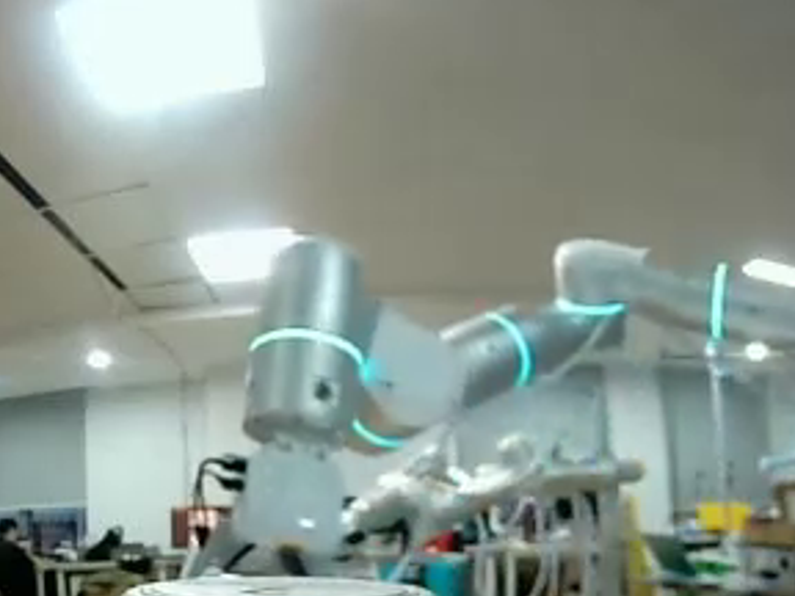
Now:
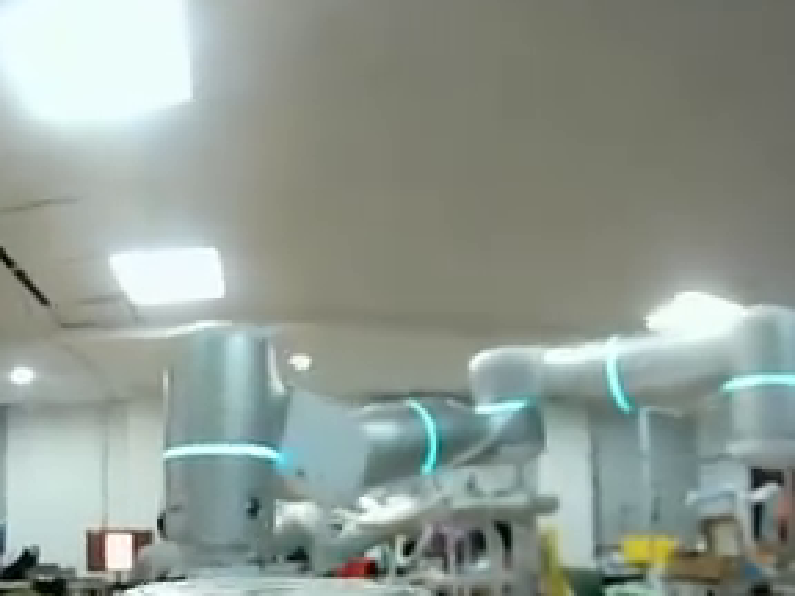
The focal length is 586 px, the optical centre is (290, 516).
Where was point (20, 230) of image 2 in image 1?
[93, 217]
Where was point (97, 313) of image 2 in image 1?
[174, 294]
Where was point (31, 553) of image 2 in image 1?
[115, 533]
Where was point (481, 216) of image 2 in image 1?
[551, 186]
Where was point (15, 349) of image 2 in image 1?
[90, 333]
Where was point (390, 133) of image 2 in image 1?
[459, 109]
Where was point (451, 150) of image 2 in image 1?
[519, 123]
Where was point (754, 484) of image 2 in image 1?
out of view
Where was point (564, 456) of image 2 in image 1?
[641, 423]
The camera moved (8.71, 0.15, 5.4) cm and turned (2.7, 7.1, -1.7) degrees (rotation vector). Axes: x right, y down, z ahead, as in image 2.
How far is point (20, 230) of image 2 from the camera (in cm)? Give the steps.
In image 1: (93, 217)
Lens distortion: too large to triangulate
Estimated depth: about 245.9 cm
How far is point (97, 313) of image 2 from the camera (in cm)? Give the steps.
In image 1: (174, 294)
Lens distortion: too large to triangulate
Estimated depth: about 361.0 cm
